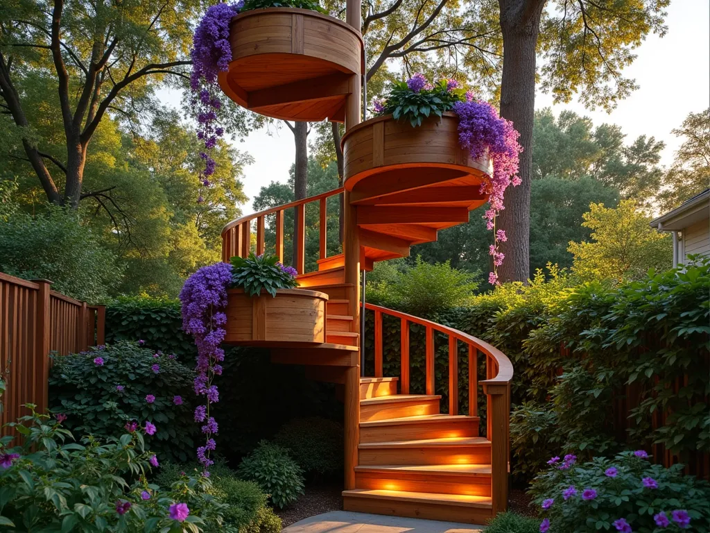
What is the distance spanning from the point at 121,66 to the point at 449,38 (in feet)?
23.9

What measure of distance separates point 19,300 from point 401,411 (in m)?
3.61

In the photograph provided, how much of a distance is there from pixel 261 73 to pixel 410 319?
2.87 metres

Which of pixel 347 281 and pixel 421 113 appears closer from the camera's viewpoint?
pixel 421 113

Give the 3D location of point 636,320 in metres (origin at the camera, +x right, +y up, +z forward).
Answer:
(1.64, -0.31, 3.62)

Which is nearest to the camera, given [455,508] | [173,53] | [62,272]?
[455,508]

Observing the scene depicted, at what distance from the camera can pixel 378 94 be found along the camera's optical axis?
13961mm

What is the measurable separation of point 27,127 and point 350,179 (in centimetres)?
904

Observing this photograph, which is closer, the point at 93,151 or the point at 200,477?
the point at 200,477

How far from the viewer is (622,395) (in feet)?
13.4

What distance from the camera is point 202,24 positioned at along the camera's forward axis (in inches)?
217

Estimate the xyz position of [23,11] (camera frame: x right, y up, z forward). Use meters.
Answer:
(-6.06, 4.66, 11.36)

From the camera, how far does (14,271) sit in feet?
23.4

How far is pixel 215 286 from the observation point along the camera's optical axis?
5.03 m

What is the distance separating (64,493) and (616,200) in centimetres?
2189

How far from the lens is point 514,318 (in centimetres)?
601

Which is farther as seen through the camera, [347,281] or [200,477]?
[347,281]

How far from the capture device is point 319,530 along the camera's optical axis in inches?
182

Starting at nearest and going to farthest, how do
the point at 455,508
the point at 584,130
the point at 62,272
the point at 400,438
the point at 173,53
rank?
the point at 455,508
the point at 400,438
the point at 62,272
the point at 173,53
the point at 584,130

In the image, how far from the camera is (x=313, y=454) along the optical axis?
5.90 m

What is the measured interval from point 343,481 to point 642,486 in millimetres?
3759

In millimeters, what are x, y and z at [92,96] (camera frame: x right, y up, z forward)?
(-5816, 3757, 13758)

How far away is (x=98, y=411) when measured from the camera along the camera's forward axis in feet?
16.1
